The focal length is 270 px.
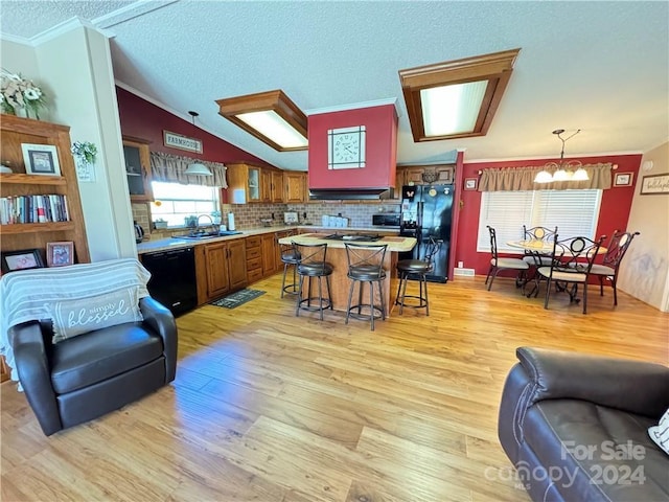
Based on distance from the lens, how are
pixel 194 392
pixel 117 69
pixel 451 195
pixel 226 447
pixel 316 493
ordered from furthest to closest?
1. pixel 451 195
2. pixel 117 69
3. pixel 194 392
4. pixel 226 447
5. pixel 316 493

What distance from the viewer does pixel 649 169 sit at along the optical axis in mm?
3889

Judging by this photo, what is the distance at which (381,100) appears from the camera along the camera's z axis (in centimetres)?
305

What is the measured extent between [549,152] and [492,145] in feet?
3.25

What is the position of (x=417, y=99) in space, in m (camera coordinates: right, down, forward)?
(0.90, -1.63, 2.87)

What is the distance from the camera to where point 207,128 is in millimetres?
4211

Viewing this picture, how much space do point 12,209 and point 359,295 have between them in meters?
3.19

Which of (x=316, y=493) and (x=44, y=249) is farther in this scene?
(x=44, y=249)

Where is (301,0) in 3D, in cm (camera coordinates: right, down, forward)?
(-24, -180, 191)

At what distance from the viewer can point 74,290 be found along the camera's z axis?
1932 millimetres

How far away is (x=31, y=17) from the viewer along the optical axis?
2023 mm

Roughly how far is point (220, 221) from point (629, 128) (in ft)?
19.5

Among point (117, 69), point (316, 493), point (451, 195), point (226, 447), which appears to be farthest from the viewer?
point (451, 195)

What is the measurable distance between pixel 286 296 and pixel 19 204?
2783mm

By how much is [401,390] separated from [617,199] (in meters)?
4.97

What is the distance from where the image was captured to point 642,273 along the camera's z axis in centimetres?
395

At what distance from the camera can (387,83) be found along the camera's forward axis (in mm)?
2723

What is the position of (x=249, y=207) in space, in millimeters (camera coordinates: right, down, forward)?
(-1650, -840, 5160)

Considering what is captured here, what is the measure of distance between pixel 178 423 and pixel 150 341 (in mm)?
581

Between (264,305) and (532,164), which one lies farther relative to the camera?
(532,164)

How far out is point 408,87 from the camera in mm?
2598

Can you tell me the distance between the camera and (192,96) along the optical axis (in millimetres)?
3309
